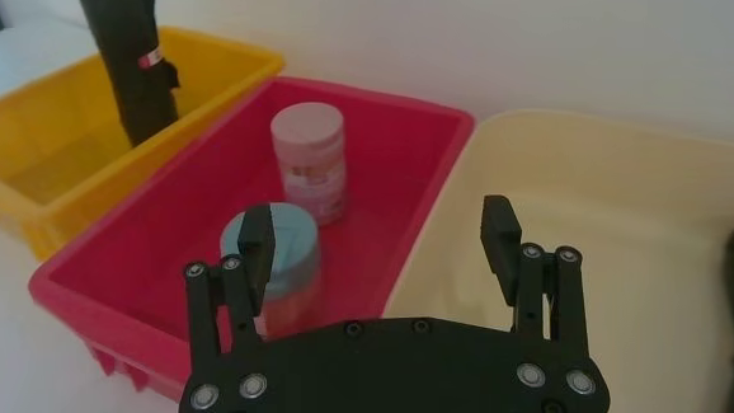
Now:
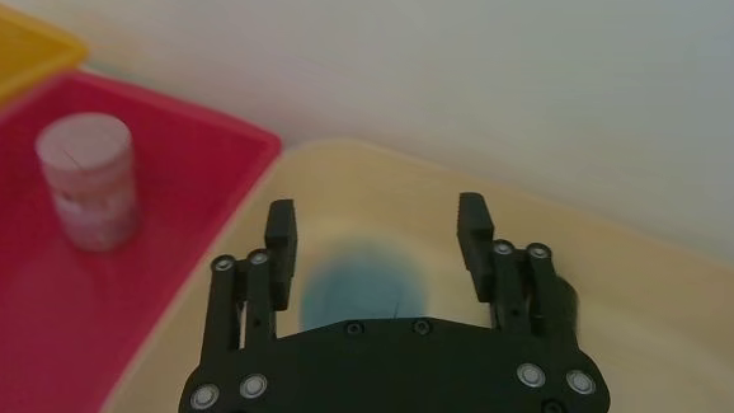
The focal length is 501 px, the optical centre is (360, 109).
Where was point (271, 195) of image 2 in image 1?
[473, 160]
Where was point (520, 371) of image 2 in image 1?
on the gripper
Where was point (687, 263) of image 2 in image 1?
out of view
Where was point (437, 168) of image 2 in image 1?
[634, 126]
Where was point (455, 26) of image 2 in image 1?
out of view
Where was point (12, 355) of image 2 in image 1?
hidden
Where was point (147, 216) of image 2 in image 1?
[352, 198]
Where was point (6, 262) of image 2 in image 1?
hidden
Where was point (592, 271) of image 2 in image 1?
out of view
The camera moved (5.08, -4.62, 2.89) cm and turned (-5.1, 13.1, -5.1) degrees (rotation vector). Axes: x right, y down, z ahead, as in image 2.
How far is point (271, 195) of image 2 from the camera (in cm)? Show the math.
Same point in image 1: (473, 160)
Lens distortion: small
With the camera's turn undone = (473, 160) rotated by (5.1, -13.1, 5.1) degrees = (354, 119)
Disparity in x = 354 - 271 = 83 px
Pixels from centre = 354 - 360 = -6 px
Depth = (focal length * move right - pixels from centre * move ahead) / disparity = (501 * 5.08 - (-6) * 2.89) / 83 = (2545.08 - (-17.34)) / 83 = 2562.42 / 83 = 30.9 cm
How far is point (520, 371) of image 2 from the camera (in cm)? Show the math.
Same point in image 1: it moves with the camera, so can't triangulate
Depth by eye ~ 10.2 cm
